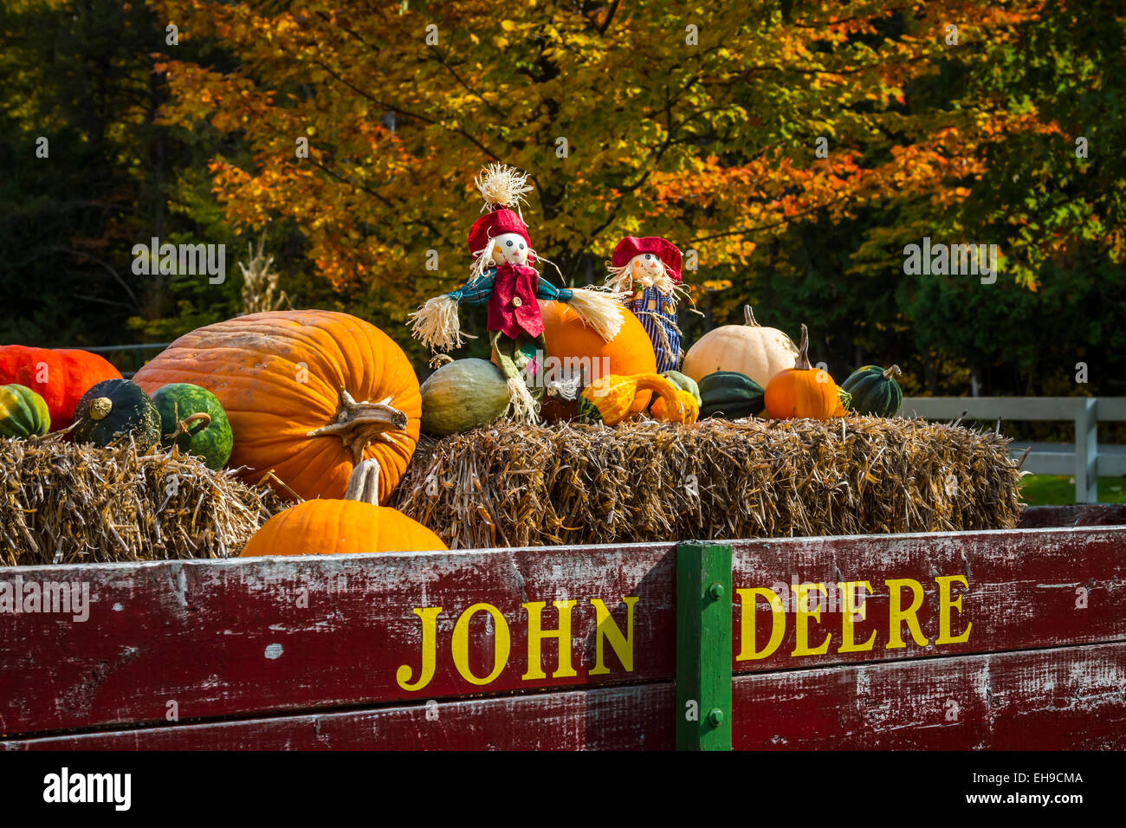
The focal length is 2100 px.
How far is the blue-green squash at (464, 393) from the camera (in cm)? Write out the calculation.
Endpoints: (421, 397), (509, 397)
True size ≈ 28.0 cm
Apparent size = 509 − 421 = 88 px
Distance = focal length × true size / apparent size = 2100 × 28.0 / 88 = 668.2 cm
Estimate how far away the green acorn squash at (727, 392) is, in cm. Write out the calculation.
Endpoints: (699, 393), (764, 393)
True size ≈ 25.3 cm
Apparent size = 764 − 699 = 65 px
Distance = focal length × true size / apparent size = 2100 × 25.3 / 65 = 817.4 cm
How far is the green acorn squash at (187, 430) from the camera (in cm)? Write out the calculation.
Endpoints: (207, 390), (207, 467)
True size ≈ 20.7 cm
Apparent size = 467 − 390 = 77 px
Distance = focal length × true size / apparent size = 2100 × 20.7 / 77 = 564.5 cm
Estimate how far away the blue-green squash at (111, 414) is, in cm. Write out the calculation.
Endpoints: (72, 415), (160, 415)
True size ≈ 22.4 cm
Apparent size = 160 − 72 = 88 px
Distance = focal length × true size / apparent size = 2100 × 22.4 / 88 = 534.5 cm
